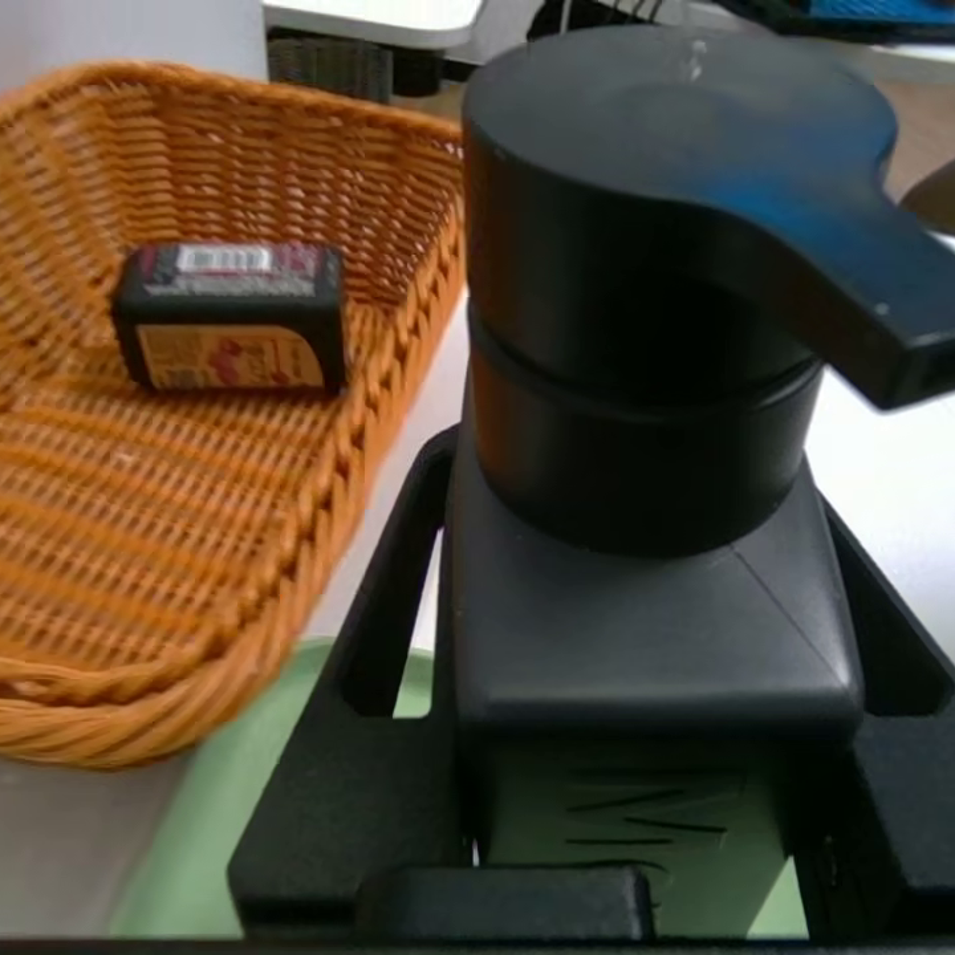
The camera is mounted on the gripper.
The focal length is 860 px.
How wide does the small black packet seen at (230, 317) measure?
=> Approximately 0.055 metres.
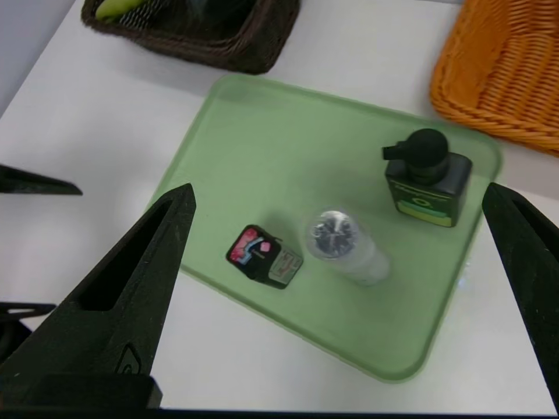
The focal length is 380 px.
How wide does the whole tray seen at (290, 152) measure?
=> Approximately 0.270 metres.
